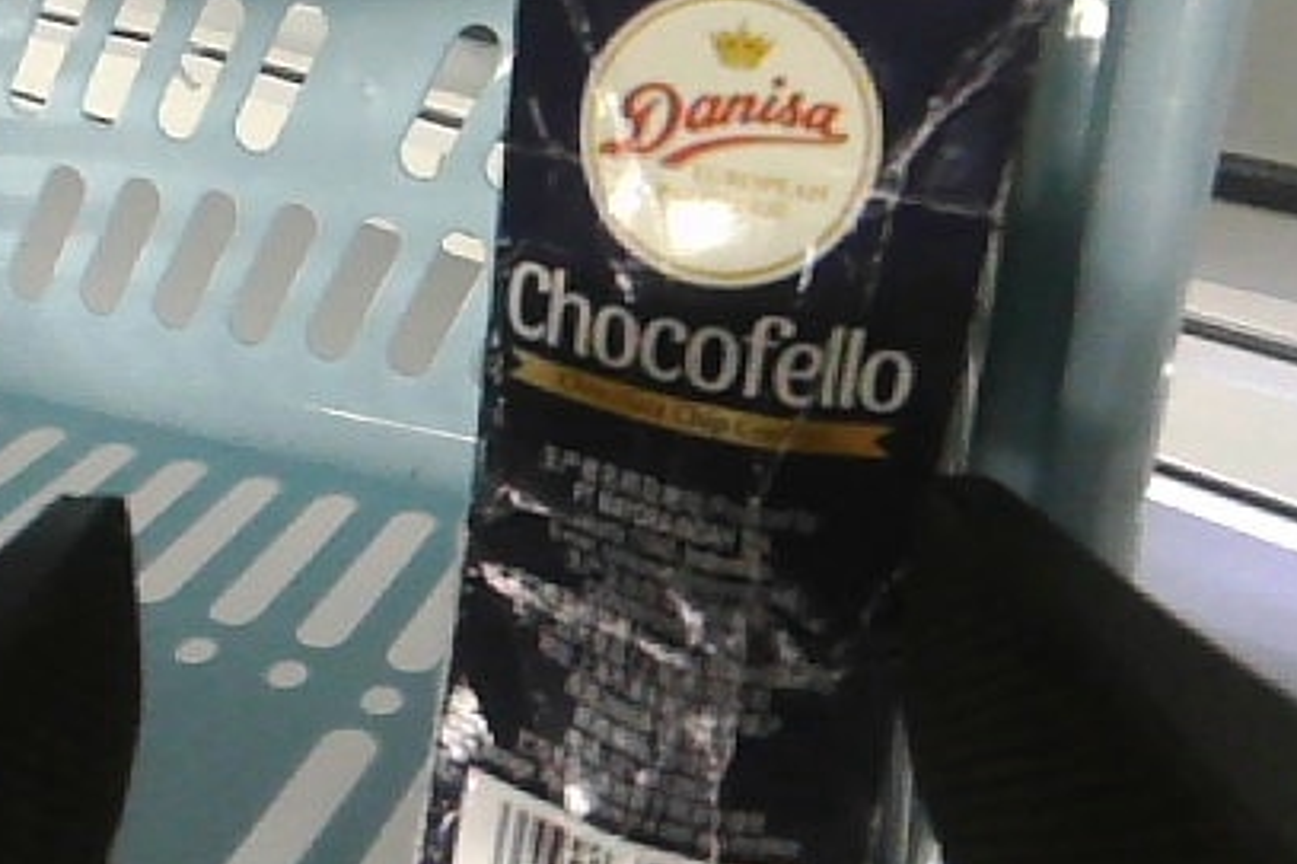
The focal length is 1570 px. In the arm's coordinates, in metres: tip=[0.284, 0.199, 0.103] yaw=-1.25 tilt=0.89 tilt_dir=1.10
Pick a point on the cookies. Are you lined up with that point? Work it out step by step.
Cookies: pixel (705, 457)
Spot straight below the gripper: (593, 607)
Gap right in the picture ≈ 0.012 m
Gap up in the picture ≈ 0.012 m
Picture right, in the arm's axes = (cos(yaw), sin(yaw)) = (cos(-1.25), sin(-1.25)) = (0.315, -0.949)
Picture up, in the arm's axes = (-sin(yaw), cos(yaw)) = (0.949, 0.315)
Move = gap right × picture right + gap up × picture up = 0.012 × (0.315, -0.949) + 0.012 × (0.949, 0.315) = (0.015, -0.008) m
Target = tip + move = (0.284, 0.199) + (0.015, -0.008) = (0.299, 0.191) m
Distance to move = √(0.015² + (-0.008)²) = 0.017 m
Lined up (within 0.02 m)? 0.017 < 0.02, so yes
